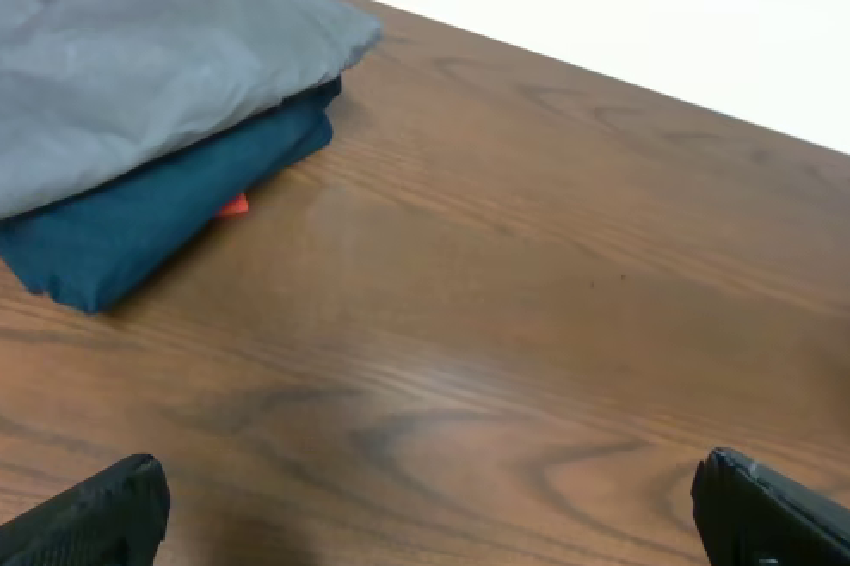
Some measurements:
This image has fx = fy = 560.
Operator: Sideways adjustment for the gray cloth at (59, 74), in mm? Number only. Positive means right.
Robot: -208
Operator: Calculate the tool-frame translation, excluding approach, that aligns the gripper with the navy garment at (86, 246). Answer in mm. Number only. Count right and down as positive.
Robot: -189, 44
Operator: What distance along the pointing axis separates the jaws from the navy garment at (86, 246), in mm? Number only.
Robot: 210
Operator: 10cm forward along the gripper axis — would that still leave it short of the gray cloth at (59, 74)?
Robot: yes
